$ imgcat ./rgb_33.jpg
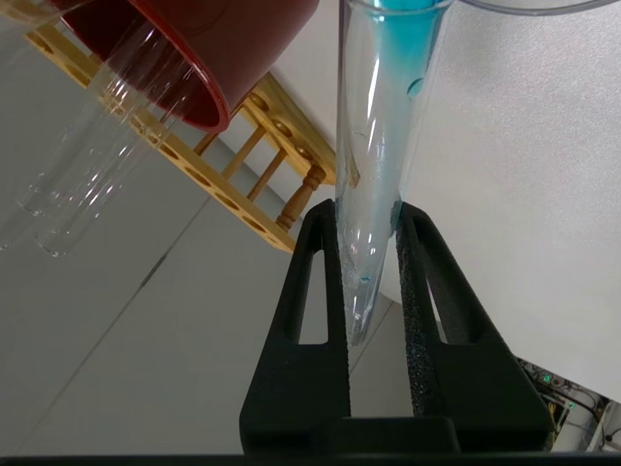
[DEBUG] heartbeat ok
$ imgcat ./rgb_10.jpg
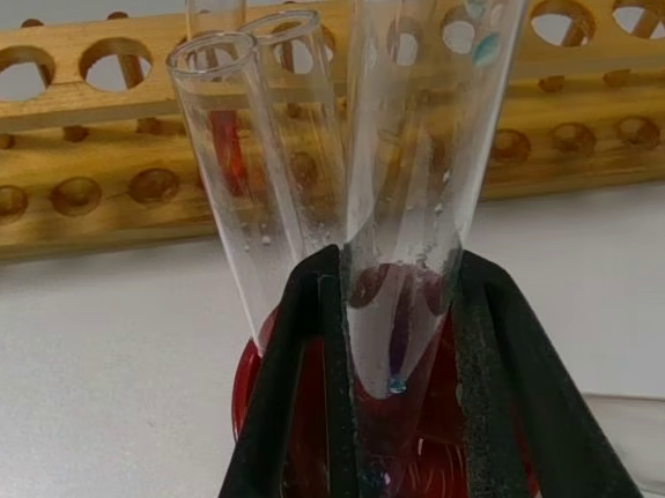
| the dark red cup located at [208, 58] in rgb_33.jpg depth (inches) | 5.0 |
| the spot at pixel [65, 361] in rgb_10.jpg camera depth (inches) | 11.1 |
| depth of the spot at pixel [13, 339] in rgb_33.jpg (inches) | 17.8 |
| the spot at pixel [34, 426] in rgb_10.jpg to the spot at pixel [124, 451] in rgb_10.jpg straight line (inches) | 1.4 |
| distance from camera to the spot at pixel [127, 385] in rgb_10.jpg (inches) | 11.0 |
